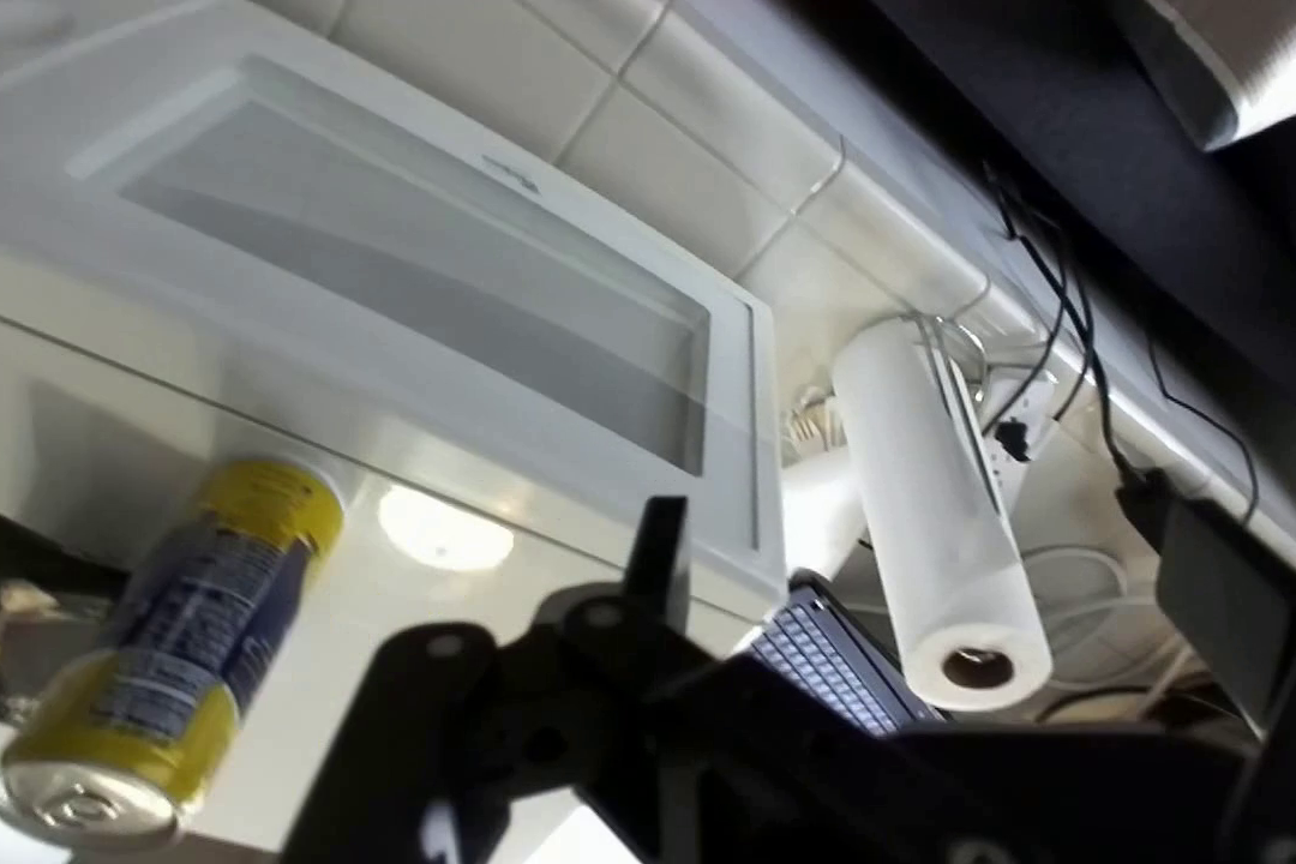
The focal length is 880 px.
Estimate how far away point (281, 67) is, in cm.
49.9
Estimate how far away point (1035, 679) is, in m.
0.52
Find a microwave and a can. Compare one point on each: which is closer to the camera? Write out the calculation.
Microwave: at (275, 235), depth ≈ 40.9 cm
Can: at (109, 763), depth ≈ 26.1 cm
Comparison: 26.1 < 40.9
Answer: can
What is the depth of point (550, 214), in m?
0.55
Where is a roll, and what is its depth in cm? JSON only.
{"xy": [973, 649], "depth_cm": 51.4}
